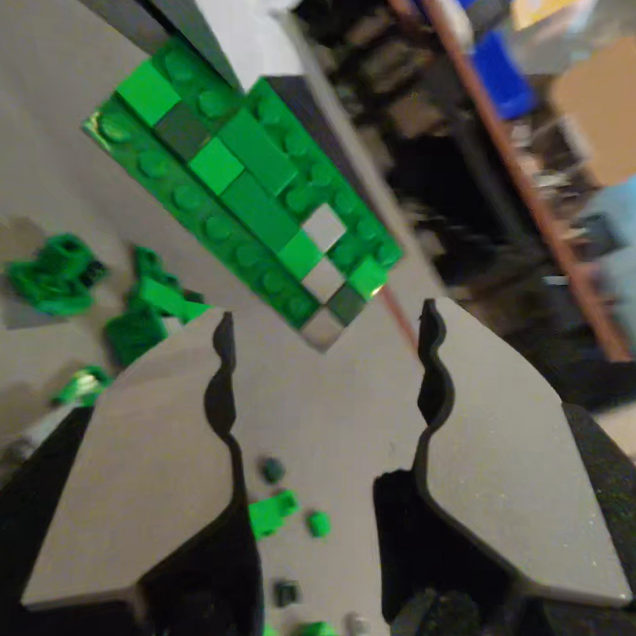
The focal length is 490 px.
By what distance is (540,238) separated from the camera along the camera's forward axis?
1511mm

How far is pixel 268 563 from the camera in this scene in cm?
16.4

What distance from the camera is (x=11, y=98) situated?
0.556 ft

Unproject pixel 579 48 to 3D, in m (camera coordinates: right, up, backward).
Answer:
(1.605, 1.618, -3.000)

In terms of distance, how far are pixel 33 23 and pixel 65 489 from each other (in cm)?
19.4

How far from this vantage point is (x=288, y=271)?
0.11 meters

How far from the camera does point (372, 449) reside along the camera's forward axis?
0.834 ft

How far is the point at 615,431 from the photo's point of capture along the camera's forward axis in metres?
3.65

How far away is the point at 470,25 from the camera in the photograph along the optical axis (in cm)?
210.1

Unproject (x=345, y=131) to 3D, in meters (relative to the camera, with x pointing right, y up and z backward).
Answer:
(0.029, 0.180, -0.489)

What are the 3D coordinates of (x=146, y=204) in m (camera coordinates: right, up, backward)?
(-0.067, 0.044, -0.200)

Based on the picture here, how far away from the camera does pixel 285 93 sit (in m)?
0.39

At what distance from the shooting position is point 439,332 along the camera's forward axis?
4.40 inches
